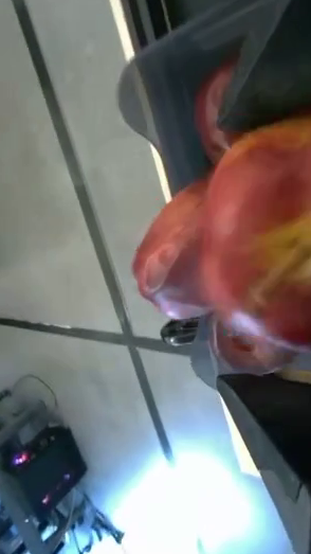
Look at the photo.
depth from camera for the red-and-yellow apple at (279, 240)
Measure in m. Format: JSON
{"result_m": 0.07}
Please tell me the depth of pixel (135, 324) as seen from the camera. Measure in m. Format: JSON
{"result_m": 1.76}
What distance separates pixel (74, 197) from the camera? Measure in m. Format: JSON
{"result_m": 1.64}
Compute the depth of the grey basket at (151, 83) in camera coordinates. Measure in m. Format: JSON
{"result_m": 0.18}
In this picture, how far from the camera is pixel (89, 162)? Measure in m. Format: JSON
{"result_m": 1.50}
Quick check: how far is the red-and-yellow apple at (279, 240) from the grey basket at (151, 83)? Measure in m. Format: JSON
{"result_m": 0.14}
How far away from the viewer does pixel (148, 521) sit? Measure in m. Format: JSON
{"result_m": 2.65}
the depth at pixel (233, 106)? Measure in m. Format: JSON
{"result_m": 0.09}
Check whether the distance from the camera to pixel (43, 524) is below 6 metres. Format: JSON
{"result": true}
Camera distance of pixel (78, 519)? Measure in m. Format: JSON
{"result_m": 3.14}
